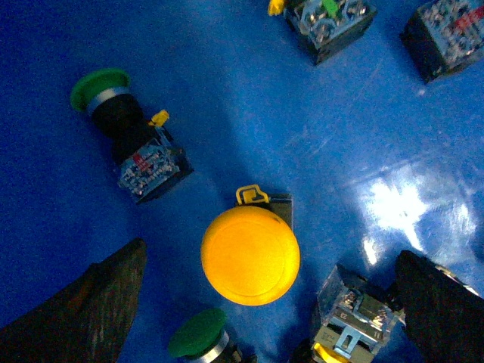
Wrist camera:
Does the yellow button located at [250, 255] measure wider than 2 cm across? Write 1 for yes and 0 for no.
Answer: 1
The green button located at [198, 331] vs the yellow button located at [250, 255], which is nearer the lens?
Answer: yellow button
